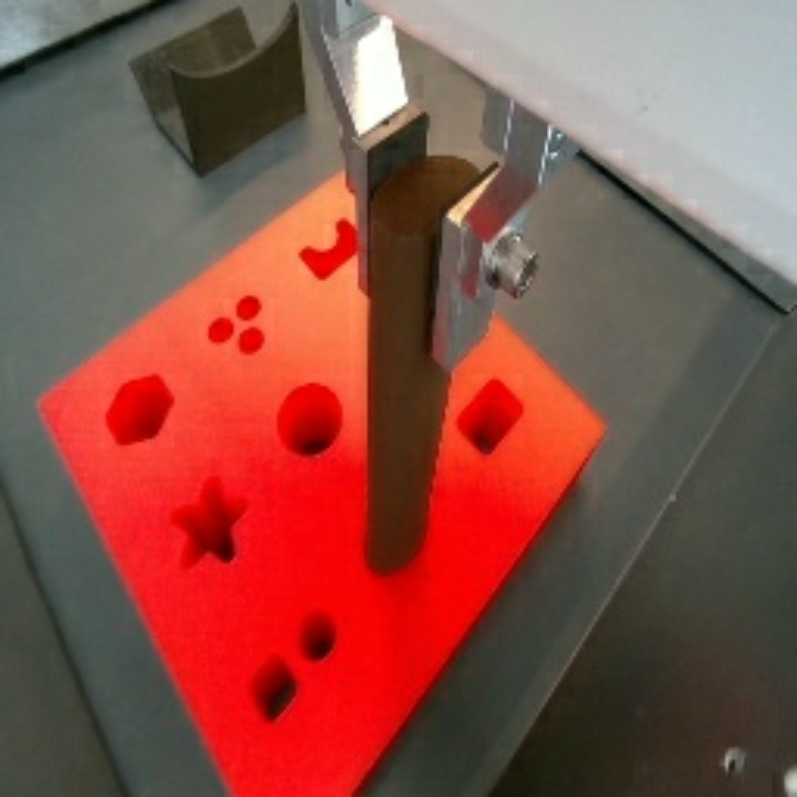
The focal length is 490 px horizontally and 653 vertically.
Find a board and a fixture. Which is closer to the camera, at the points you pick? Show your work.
Board: at (126, 499), depth: about 24.9 cm
Fixture: at (225, 94), depth: about 41.0 cm
Depths: 24.9 < 41.0
Answer: board
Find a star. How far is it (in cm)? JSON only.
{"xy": [213, 521], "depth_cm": 26.3}
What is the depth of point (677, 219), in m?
0.418
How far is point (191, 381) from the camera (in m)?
0.280
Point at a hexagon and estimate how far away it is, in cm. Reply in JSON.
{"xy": [138, 406], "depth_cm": 28.8}
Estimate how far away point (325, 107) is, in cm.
48.0
